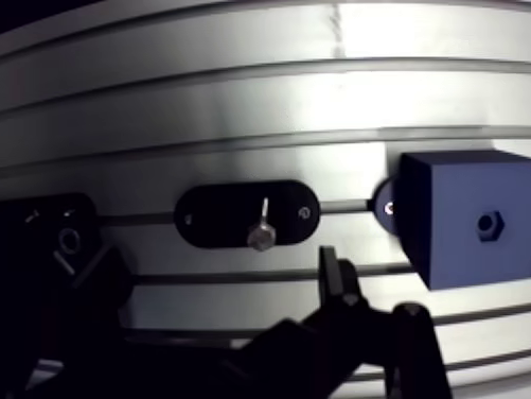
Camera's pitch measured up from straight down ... 14 degrees
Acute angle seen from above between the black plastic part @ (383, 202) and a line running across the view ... 81 degrees
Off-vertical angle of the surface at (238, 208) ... 76 degrees
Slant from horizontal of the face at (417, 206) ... 85 degrees
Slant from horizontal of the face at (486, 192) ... 2 degrees
